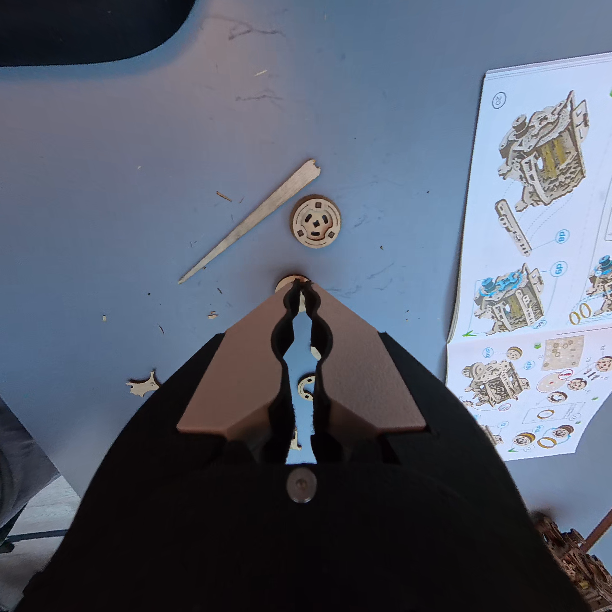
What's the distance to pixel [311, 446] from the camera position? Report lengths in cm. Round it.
approx. 23 centimetres
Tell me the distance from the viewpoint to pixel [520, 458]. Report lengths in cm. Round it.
approx. 25 centimetres
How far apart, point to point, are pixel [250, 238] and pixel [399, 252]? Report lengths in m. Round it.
approx. 0.09 metres
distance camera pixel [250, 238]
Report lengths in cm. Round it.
approx. 15 centimetres
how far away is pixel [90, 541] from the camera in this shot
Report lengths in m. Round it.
approx. 0.05 metres
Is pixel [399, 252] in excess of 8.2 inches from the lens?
no
